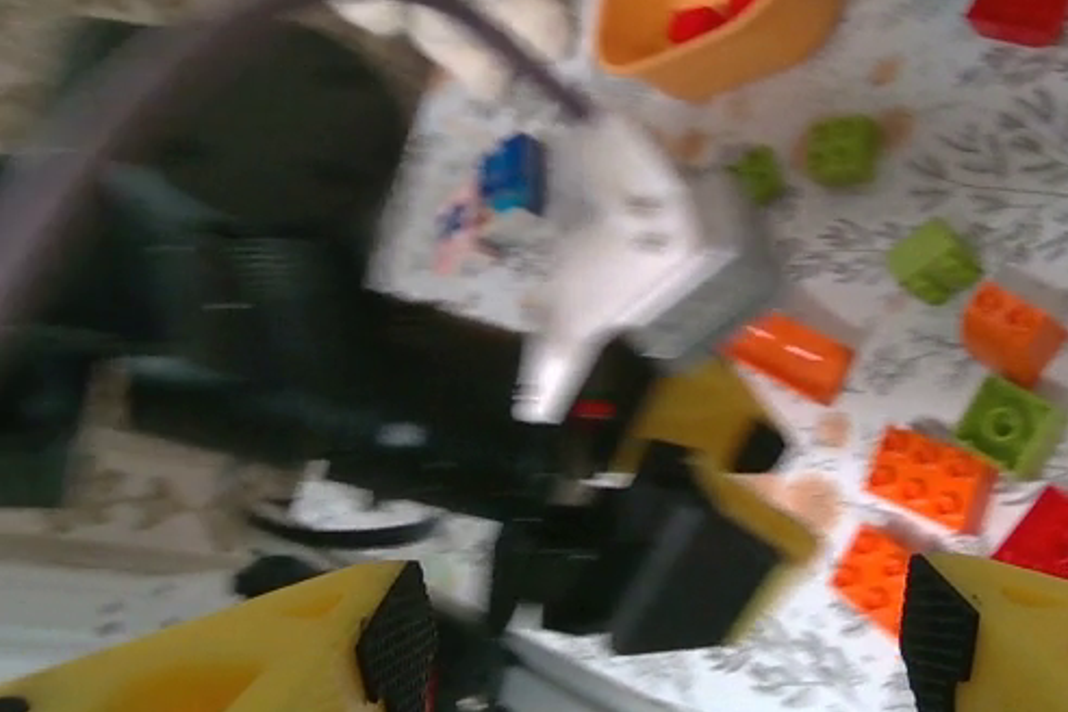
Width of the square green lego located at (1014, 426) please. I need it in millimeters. roughly 35 mm
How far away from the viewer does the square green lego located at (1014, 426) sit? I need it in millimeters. roughly 339 mm
